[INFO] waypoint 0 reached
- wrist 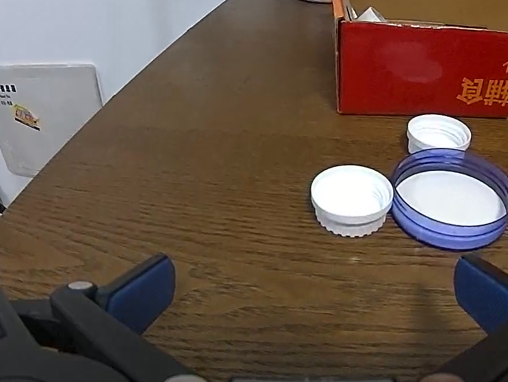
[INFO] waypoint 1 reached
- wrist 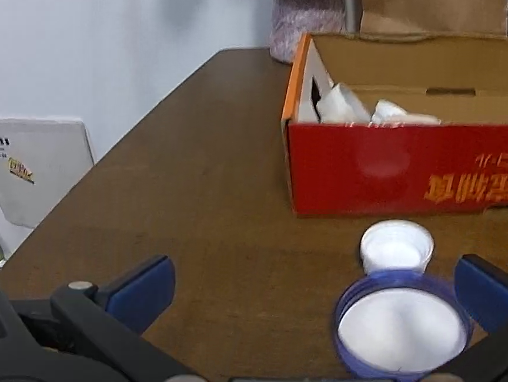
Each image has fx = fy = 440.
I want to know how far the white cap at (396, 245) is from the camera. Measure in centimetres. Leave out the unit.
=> 24.2
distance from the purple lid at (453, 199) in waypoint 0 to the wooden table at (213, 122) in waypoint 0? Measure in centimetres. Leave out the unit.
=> 17.5
